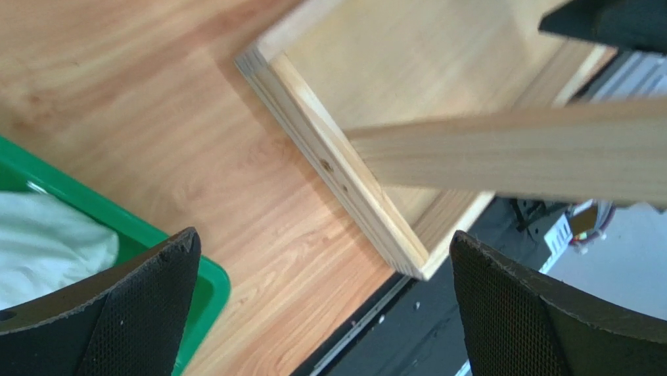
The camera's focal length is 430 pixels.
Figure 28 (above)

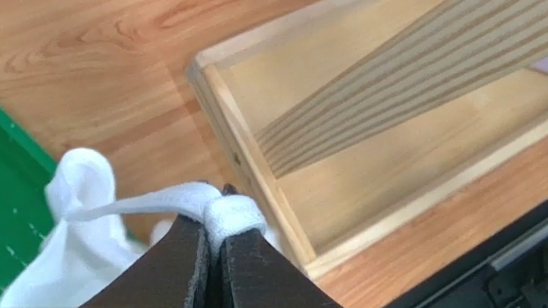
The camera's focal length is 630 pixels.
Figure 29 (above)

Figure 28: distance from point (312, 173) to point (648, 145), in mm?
Straight line: 246 millimetres.
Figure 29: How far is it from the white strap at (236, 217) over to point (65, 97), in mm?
Estimated: 521 millimetres.
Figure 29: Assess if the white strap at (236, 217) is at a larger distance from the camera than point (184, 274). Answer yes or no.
yes
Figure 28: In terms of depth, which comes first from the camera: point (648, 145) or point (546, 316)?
The nearer one is point (546, 316).
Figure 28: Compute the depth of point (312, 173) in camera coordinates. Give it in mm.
The camera is 363 millimetres from point (312, 173).
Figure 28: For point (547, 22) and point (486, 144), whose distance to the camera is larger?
Point (547, 22), it's more distant.
